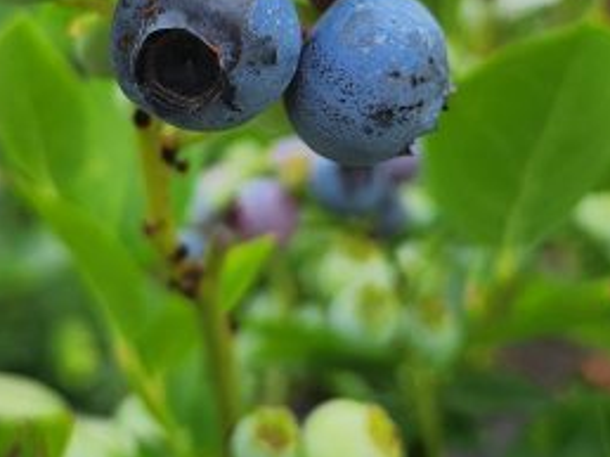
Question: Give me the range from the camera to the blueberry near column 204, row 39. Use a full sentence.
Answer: Measured from the camera, the blueberry near column 204, row 39 is 0.170 m away.

